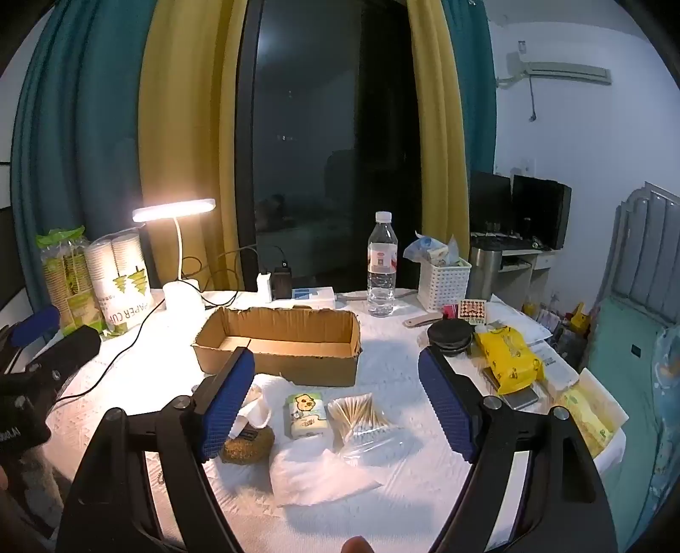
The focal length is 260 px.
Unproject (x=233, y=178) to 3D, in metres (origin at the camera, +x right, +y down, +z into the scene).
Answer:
(-0.296, -0.287, 0.676)

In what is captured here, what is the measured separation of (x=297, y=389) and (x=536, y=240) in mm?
1798

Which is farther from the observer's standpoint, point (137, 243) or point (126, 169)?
point (126, 169)

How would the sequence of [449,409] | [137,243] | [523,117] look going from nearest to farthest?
[449,409]
[137,243]
[523,117]

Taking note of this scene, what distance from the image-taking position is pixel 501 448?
5.0 centimetres

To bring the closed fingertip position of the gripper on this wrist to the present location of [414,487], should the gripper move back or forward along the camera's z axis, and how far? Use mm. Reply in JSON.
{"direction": "forward", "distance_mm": 85}

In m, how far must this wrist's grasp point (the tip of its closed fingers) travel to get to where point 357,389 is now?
0.279

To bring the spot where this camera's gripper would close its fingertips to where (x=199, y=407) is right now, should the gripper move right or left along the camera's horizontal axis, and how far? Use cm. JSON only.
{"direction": "left", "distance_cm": 4.5}

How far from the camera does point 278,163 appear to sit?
900 mm

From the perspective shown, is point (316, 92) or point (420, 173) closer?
point (316, 92)

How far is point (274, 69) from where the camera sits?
0.753 m

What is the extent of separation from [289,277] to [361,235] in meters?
0.643

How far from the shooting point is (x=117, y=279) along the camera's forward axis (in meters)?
0.420

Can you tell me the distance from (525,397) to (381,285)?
1.195 feet

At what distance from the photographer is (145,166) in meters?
0.533

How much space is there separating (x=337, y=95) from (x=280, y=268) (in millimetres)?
828

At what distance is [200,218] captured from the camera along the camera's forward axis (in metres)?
0.680

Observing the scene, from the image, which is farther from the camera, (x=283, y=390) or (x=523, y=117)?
(x=523, y=117)

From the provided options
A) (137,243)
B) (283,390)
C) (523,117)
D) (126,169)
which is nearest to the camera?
(283,390)

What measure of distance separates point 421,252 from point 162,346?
0.619m

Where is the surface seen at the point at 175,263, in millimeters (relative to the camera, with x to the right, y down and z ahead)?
(-463, -43, 656)

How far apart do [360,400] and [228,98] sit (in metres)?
0.760

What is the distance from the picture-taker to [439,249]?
1.775 feet

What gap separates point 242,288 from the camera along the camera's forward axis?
2.793 ft

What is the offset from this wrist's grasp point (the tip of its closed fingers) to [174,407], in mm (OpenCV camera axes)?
(-53, 5, -64)

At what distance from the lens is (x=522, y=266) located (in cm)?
131.9

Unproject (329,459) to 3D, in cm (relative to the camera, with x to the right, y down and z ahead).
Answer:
(-0.7, 20.9, 24.9)
